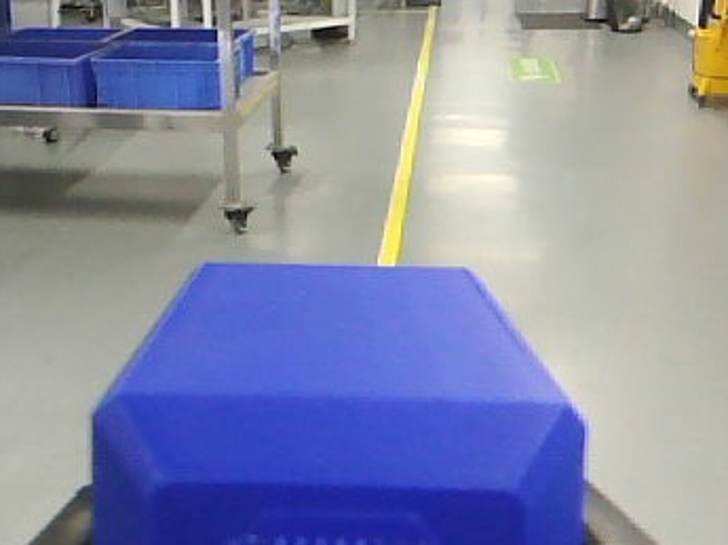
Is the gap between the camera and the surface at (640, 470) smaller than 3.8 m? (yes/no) yes
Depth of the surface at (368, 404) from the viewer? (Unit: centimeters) 9.7 cm
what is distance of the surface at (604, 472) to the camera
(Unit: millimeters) 2013 mm
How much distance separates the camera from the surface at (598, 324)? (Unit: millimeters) 2655 mm
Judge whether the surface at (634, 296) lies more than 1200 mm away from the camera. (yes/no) yes
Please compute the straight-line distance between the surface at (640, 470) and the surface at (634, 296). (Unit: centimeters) 87.4 cm
